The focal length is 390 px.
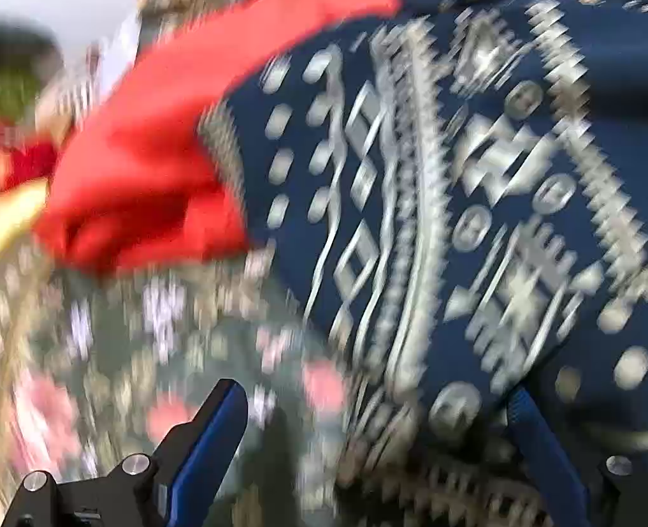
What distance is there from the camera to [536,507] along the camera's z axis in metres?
0.086

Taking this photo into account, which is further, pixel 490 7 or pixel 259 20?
pixel 259 20

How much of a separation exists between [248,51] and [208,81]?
5.7 cm

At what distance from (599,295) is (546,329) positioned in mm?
18

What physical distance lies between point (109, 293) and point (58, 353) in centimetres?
4.4

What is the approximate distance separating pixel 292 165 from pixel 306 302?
54 mm

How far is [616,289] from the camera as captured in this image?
0.280ft

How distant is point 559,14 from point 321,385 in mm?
192

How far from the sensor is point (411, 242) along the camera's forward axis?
12.5cm

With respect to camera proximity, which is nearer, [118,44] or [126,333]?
[126,333]

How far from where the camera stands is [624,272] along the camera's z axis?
0.279 ft

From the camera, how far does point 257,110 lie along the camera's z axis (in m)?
0.158

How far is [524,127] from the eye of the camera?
12.4cm

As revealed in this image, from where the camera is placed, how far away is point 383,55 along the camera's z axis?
0.155 m

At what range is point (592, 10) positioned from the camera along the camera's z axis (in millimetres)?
120

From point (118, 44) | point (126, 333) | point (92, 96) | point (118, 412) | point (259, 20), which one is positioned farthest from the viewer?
point (92, 96)

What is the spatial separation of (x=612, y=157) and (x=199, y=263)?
0.189 metres

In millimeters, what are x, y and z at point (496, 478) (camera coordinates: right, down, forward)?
(53, 68, 102)

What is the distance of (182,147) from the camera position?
0.583ft

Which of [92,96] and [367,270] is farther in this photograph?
[92,96]

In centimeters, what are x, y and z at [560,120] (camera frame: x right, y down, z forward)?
(8.5, -5.4, 11.9)

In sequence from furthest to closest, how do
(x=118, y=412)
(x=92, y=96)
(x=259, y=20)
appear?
(x=92, y=96) → (x=259, y=20) → (x=118, y=412)

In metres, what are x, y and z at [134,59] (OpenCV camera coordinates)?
(-0.206, -0.213, 0.338)
